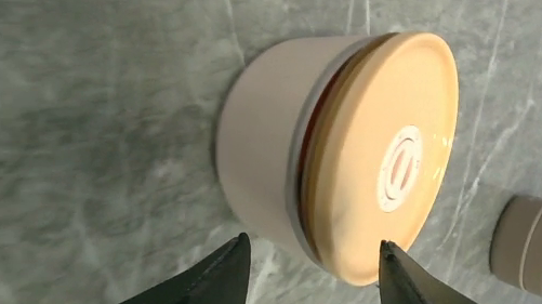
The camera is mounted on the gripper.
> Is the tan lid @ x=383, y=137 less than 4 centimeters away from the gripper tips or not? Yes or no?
No
